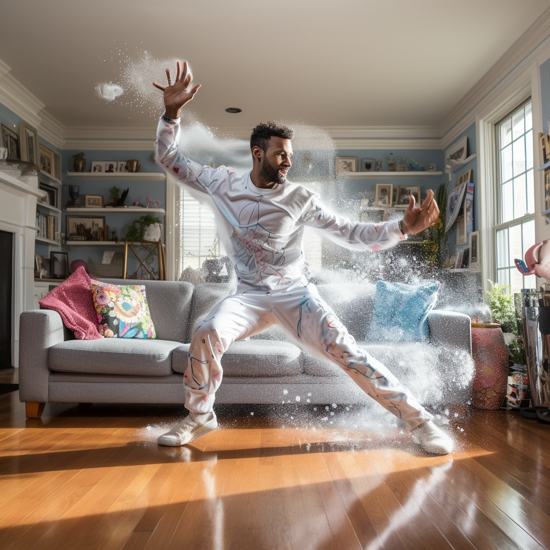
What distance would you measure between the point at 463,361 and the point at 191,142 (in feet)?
12.7

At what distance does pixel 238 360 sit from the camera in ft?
8.77

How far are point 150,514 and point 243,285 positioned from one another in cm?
99

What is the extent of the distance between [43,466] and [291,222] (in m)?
1.31

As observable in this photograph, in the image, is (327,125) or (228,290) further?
(327,125)

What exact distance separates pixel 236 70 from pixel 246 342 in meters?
2.97

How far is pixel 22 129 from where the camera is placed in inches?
206

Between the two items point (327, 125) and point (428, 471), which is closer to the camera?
point (428, 471)

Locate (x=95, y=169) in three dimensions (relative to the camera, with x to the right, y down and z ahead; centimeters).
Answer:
(-227, -133, 639)

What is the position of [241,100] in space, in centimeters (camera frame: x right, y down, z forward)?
(-36, -188, 545)

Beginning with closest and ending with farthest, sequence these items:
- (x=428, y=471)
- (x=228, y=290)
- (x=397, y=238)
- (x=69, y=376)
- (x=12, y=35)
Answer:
(x=428, y=471) → (x=397, y=238) → (x=69, y=376) → (x=228, y=290) → (x=12, y=35)

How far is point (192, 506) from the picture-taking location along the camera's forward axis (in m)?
1.46

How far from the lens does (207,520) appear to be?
1.36m

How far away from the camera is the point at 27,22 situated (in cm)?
394

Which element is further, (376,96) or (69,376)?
(376,96)

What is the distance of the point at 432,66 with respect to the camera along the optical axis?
4.69 meters

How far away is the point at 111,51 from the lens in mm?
4418

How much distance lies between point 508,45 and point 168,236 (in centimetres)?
417

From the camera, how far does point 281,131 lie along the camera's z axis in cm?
209

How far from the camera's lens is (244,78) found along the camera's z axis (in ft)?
16.1

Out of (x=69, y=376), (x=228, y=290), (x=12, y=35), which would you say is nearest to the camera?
(x=69, y=376)

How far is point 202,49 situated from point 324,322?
3323 millimetres

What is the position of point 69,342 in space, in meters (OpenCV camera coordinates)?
(-1.12, 0.37, 2.74)
